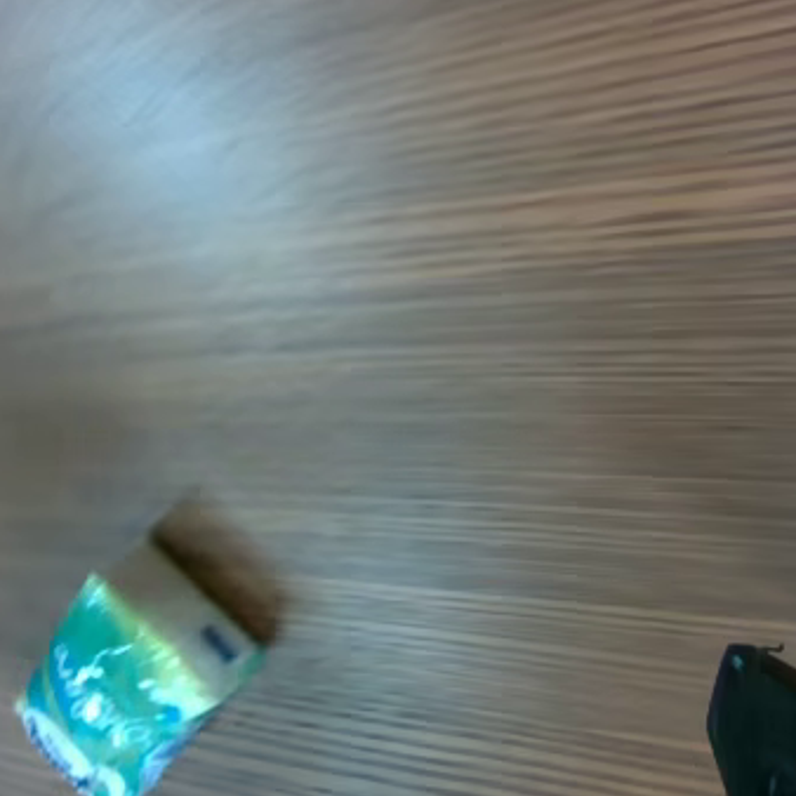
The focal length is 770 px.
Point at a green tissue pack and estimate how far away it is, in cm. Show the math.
Location: (149, 660)
Opposite edges: (65, 618), (189, 738)
Size in pixels = sqrt((189 - 65)^2 + (738 - 618)^2) = 173 px
True size: about 4.9 cm
Distance = focal length * true size / size in pixels = 770 * 4.9 / 173 = 21.8 cm
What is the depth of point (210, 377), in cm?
20.6
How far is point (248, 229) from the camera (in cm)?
18.8
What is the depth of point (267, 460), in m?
0.207
